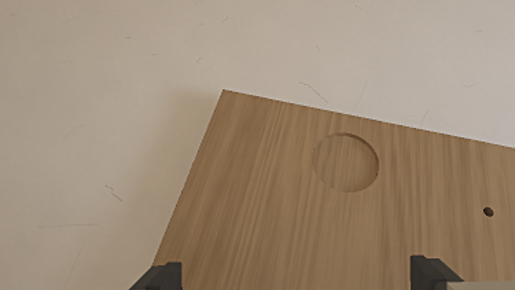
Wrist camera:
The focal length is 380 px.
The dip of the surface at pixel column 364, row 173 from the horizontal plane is 0 deg.
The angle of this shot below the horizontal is 58 deg.
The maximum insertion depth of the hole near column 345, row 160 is 4 mm.
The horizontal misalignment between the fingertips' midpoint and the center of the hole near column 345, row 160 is 86 mm.
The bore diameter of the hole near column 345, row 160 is 42 mm.
